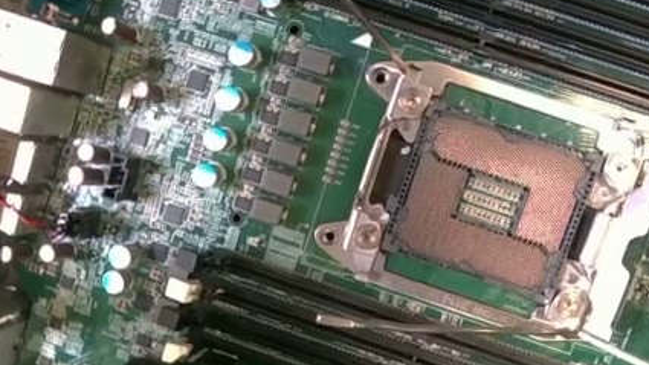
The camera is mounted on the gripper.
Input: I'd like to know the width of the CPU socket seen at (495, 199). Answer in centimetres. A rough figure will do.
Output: 9 centimetres.
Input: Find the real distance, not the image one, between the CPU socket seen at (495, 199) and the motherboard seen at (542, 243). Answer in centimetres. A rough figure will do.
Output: 2 centimetres.
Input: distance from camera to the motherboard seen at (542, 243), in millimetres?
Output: 199 millimetres.
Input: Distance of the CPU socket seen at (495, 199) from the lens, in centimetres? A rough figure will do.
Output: 20 centimetres.
